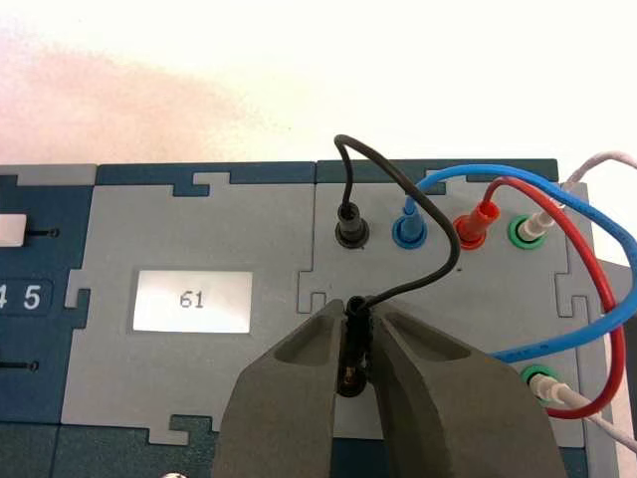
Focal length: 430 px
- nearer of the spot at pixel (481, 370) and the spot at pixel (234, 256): the spot at pixel (481, 370)
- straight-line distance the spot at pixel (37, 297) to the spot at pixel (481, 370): 18.6 cm
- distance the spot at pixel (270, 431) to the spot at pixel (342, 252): 11.0 cm
